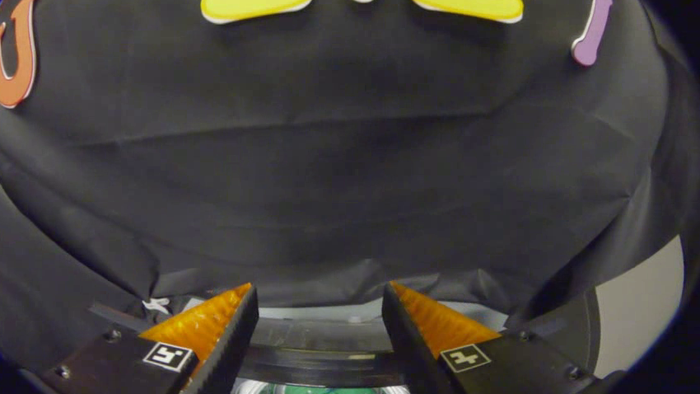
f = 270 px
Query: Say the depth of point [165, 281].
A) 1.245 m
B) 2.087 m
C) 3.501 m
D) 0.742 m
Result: D
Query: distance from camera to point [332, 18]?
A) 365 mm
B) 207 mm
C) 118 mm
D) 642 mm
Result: B
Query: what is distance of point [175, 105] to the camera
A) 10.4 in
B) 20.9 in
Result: A
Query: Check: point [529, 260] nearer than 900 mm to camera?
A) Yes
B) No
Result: A
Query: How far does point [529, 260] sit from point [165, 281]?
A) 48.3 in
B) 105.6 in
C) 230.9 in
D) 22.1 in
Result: A
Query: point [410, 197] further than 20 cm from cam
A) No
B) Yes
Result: B
